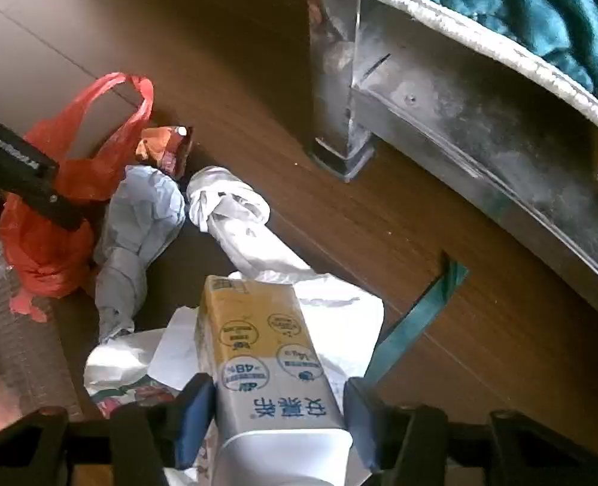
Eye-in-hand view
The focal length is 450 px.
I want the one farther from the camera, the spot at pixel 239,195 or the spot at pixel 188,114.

the spot at pixel 188,114

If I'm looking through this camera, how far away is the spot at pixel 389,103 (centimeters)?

23 centimeters

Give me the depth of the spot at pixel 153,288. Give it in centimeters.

31 centimeters

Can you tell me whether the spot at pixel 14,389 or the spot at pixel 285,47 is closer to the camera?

the spot at pixel 14,389

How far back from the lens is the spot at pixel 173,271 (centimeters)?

31 centimeters

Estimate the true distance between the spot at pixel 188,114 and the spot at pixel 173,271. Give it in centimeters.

13 centimeters

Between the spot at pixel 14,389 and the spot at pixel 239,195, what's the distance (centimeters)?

24 centimeters

